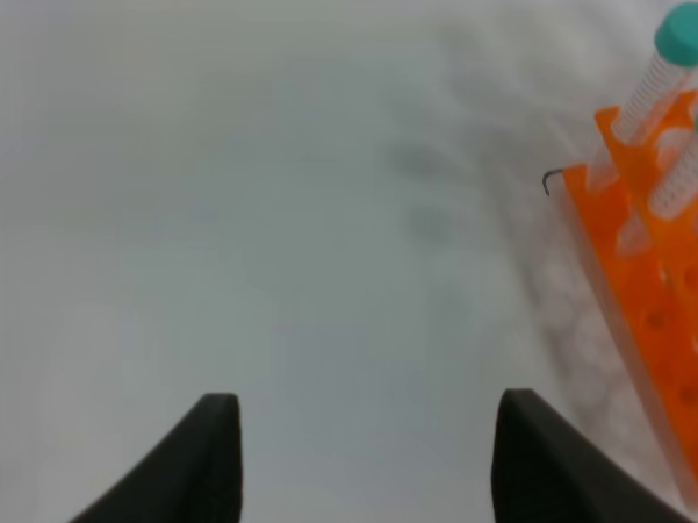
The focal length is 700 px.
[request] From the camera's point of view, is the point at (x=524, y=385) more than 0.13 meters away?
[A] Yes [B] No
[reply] [A]
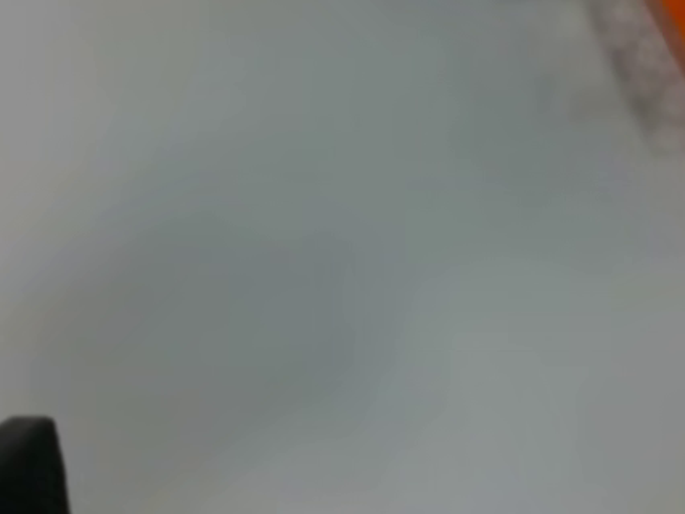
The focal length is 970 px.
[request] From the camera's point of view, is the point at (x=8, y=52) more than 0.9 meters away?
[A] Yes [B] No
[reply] [B]
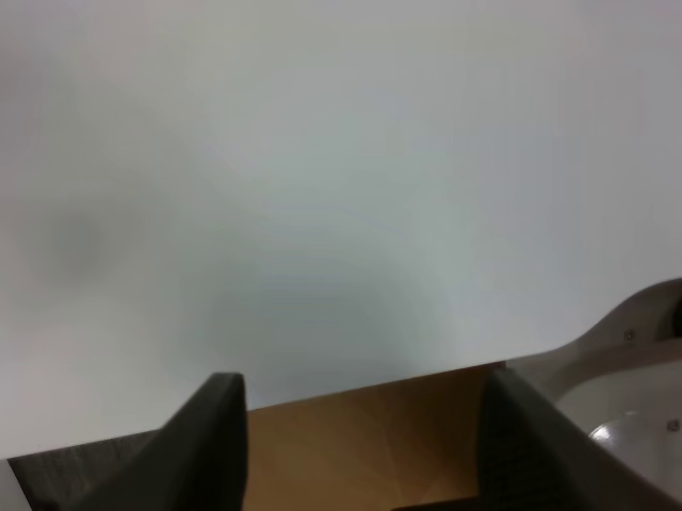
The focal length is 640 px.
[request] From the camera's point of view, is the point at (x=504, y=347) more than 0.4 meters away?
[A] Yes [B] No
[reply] [B]
